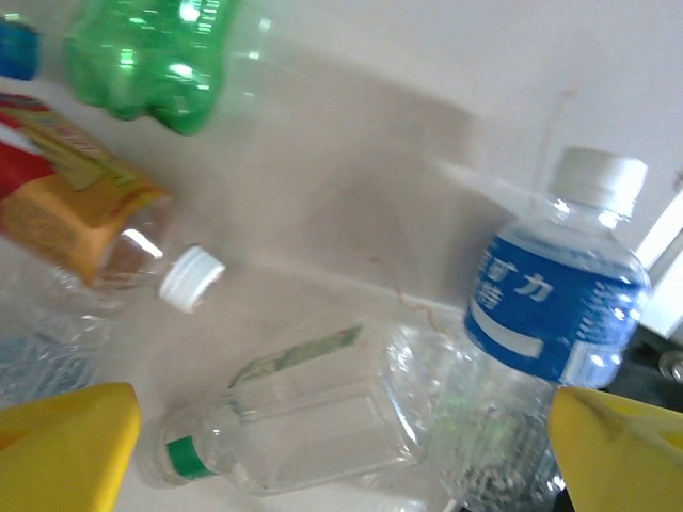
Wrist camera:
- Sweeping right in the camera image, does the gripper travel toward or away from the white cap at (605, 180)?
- Toward.
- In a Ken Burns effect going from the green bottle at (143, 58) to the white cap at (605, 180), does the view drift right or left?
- Right.
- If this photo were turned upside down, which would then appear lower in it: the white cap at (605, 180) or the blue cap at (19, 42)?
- The blue cap.
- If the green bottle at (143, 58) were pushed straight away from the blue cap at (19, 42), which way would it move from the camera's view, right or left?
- Right.
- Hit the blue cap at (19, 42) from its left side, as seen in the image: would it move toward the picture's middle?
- Yes.
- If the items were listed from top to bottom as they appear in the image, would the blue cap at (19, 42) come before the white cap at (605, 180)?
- Yes.
